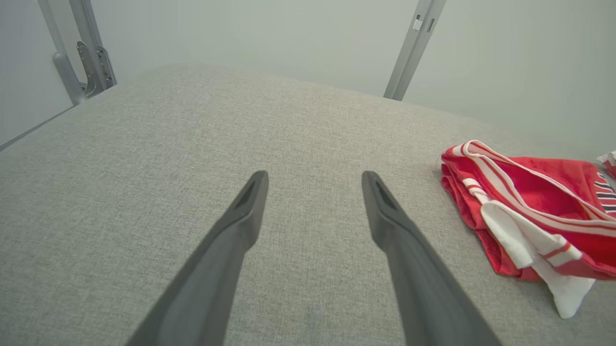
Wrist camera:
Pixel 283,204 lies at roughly 21.1 centimeters from the camera.
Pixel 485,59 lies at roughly 64.9 centimeters from the camera.
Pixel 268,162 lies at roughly 24.5 centimeters from the camera.
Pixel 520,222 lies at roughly 18.0 centimeters from the camera.
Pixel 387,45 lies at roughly 64.3 centimeters from the camera.
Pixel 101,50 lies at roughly 70.1 centimeters from the camera.
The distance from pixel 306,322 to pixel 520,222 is 18.1 centimeters.
